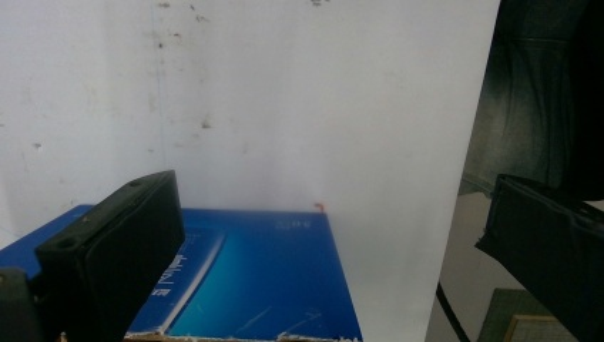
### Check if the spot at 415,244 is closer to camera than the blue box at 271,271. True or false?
false

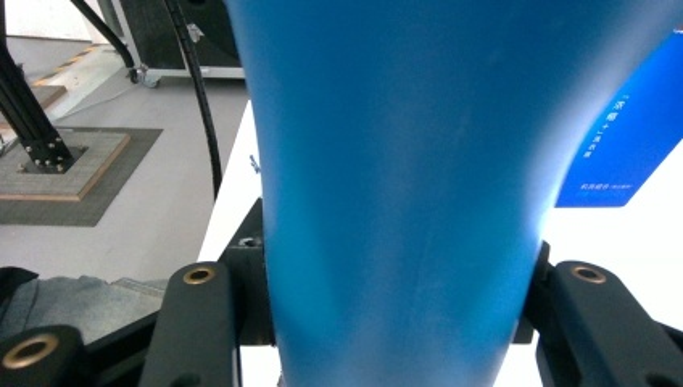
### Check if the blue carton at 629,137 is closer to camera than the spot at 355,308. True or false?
false

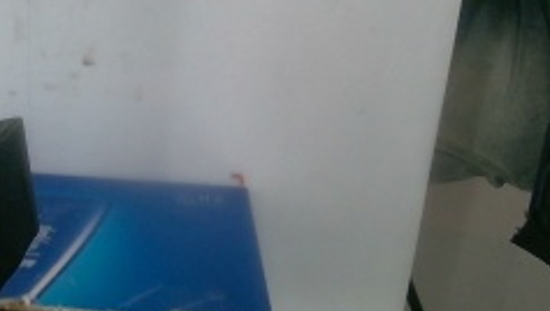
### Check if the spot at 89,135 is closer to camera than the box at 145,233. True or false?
false

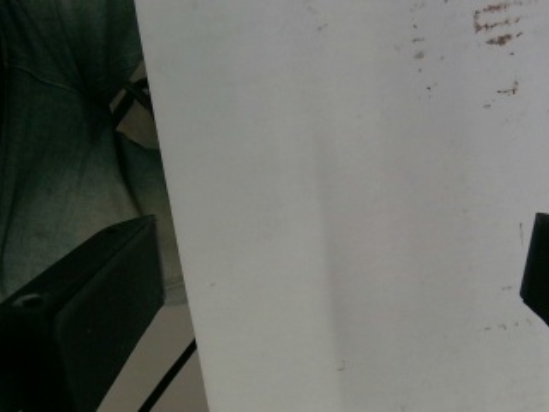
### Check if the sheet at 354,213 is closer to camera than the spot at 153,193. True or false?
true

